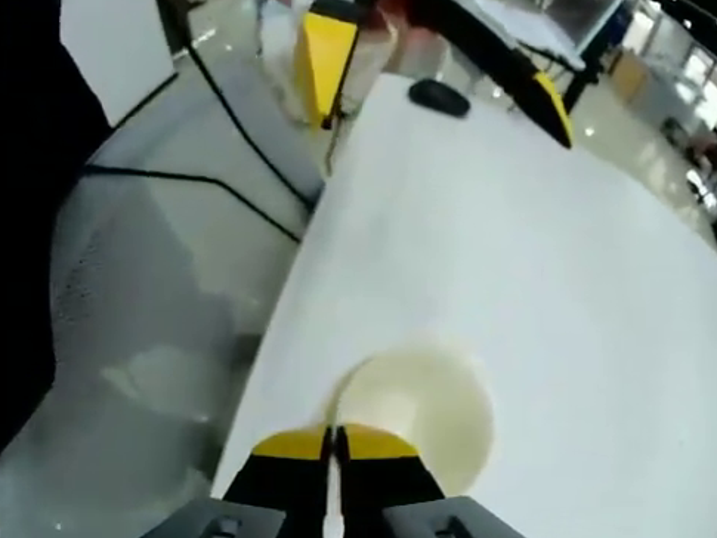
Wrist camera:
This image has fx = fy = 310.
How much distance separates the camera from the point at x=535, y=414? about 23 centimetres
How much distance separates the camera from the point at x=212, y=390? about 24 centimetres
How much distance separates the camera from the point at x=85, y=216? about 14 centimetres
How much distance separates the camera from the point at x=225, y=222? about 24 centimetres
How much distance separates the camera from the point at x=513, y=269? about 30 centimetres
How much distance separates the camera from the point at x=569, y=257? about 32 centimetres
For the log: distance between the point at x=212, y=390 and the point at x=535, y=414? about 29 centimetres
Please determine how far apart the point at x=569, y=257 and the point at x=513, y=269 are. about 10 centimetres
